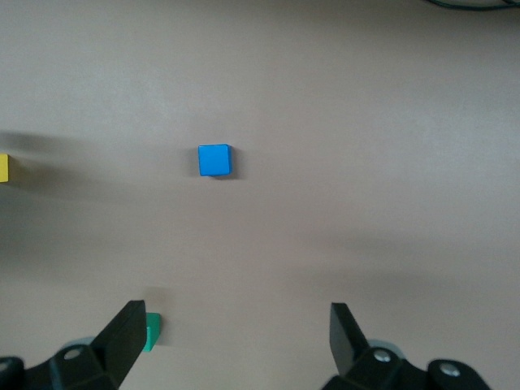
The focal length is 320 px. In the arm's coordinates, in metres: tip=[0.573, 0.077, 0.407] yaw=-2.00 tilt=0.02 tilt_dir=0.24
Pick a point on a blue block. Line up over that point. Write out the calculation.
Blue block: pixel (214, 156)
Where the gripper would land: (257, 207)
Gap right in the picture ≈ -0.068 m
Gap up in the picture ≈ 0.091 m
Picture right, in the arm's axes = (cos(yaw), sin(yaw)) = (cos(-2.00), sin(-2.00)) = (-0.416, -0.909)
Picture up, in the arm's axes = (-sin(yaw), cos(yaw)) = (0.909, -0.416)
Move = gap right * picture right + gap up * picture up = -0.068 * (-0.416, -0.909) + 0.091 * (0.909, -0.416) = (0.111, 0.024) m
Goal = tip + move = (0.573, 0.077) + (0.111, 0.024) = (0.684, 0.101) m
Distance to move = sqrt(0.111^2 + 0.024^2) = 0.114 m
Lined up already (within 0.02 m)? 0.114 >= 0.02, so no
